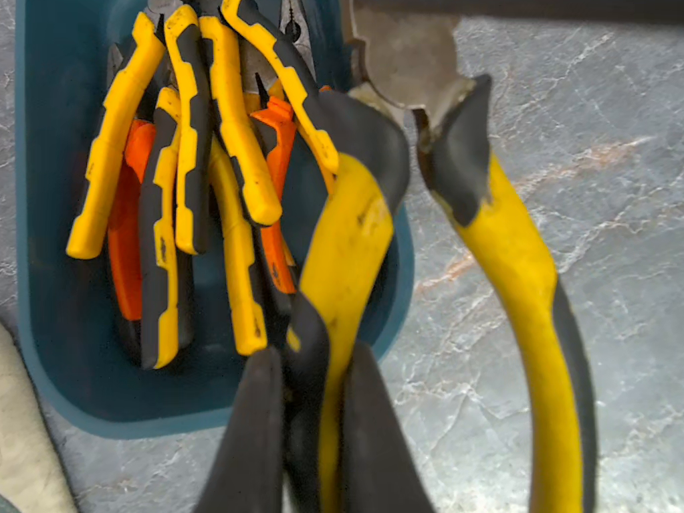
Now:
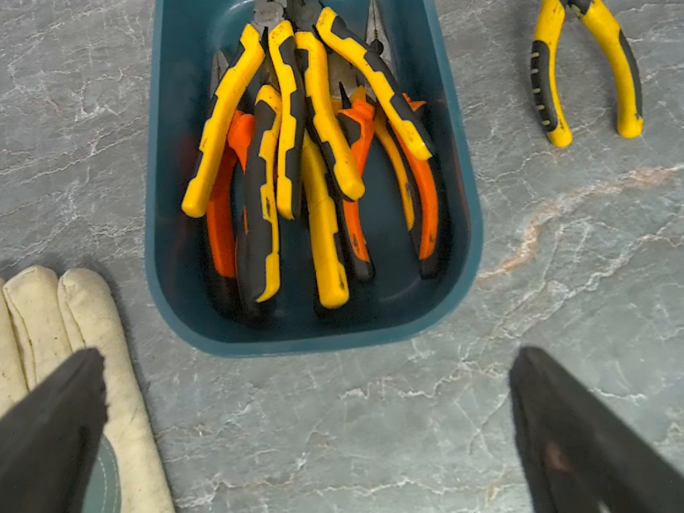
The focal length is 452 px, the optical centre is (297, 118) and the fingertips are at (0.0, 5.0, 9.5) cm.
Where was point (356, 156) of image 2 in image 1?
[272, 169]
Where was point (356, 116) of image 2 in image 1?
[270, 119]
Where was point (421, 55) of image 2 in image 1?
[343, 36]
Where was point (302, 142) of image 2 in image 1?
[209, 157]
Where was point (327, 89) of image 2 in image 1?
[237, 86]
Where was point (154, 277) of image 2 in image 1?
[31, 345]
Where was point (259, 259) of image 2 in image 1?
[151, 319]
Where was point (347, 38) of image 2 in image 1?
[254, 23]
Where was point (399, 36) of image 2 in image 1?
[323, 11]
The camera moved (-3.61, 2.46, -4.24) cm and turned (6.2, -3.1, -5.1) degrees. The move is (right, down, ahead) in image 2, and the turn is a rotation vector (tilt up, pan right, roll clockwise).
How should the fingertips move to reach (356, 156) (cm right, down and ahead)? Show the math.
Match in image 1: (272, 169)
Lens distortion: small
With the camera's turn undone = (272, 169) rotated by (-6.2, 3.1, 5.1) degrees = (290, 218)
Parallax in x = 290 - 356 = -66 px
Pixels from centre = 290 - 297 = -7 px
Depth = (focal length * move right - pixels from centre * move ahead) / parallax = (452 * (-3.61) - (-7) * (-4.24)) / (-66) = (-1631.72 - 29.68) / (-66) = -1661.4 / (-66) = 25.2 cm
Right of the camera = (x - centre x) * depth / focal length = (356 - 297) * 25.2 / 452 = 3.3 cm
Down from the camera = (y - centre y) * depth / focal length = (156 - 118) * 25.2 / 452 = 2.1 cm
From the fingertips = (right, down, depth) - fingertips = (3.3, 2.1, 25.2) - (0.0, 5.0, 9.5) = (3.3, -2.9, 15.7) cm
Between the fingers? no
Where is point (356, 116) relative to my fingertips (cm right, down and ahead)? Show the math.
Match in image 1: (270, 119)
Lens distortion: small
With the camera's turn undone = (270, 119) rotated by (-6.2, 3.1, 5.1) degrees = (292, 167)
Parallax in x = 292 - 356 = -64 px
Pixels from centre = 292 - 297 = -5 px
Depth = (focal length * move right - pixels from centre * move ahead) / parallax = (452 * (-3.61) - (-5) * (-4.24)) / (-64) = (-1631.72 - 21.2) / (-64) = -1652.92 / (-64) = 25.8 cm
Right of the camera = (x - centre x) * depth / focal length = (356 - 297) * 25.8 / 452 = 3.4 cm
Down from the camera = (y - centre y) * depth / focal length = (116 - 118) * 25.8 / 452 = -0.1 cm
From the fingertips = (right, down, depth) - fingertips = (3.4, -0.1, 25.8) - (0.0, 5.0, 9.5) = (3.4, -5.1, 16.3) cm
Between the fingers? no
